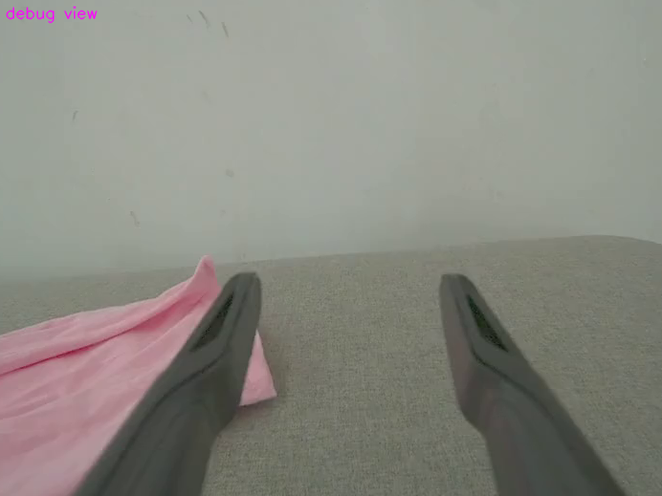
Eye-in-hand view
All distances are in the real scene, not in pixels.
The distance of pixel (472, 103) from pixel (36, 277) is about 58.0 centimeters.
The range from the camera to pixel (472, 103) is 50.4 centimeters.
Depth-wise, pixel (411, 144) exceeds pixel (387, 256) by 10.6 centimeters.
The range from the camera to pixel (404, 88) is 49.6 centimeters.
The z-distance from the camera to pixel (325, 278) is 39.3 centimeters.
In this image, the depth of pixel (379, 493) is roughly 22.1 centimeters.
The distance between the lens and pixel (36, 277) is 62.4 centimeters.
